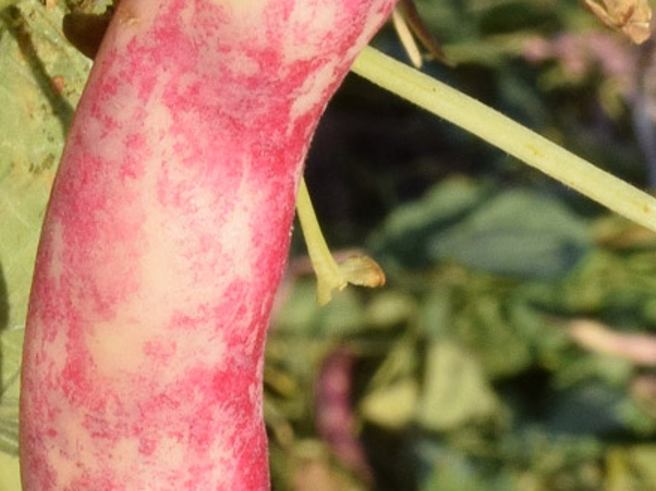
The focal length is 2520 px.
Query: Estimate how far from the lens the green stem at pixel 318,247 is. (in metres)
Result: Approx. 0.231 metres
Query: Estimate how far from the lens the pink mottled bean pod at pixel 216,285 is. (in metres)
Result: Approx. 0.205 metres
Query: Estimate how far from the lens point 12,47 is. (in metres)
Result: Approx. 0.244 metres
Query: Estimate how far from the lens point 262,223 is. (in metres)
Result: Approx. 0.206 metres
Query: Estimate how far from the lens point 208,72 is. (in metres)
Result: Approx. 0.201 metres
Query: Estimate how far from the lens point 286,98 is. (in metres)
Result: Approx. 0.205 metres
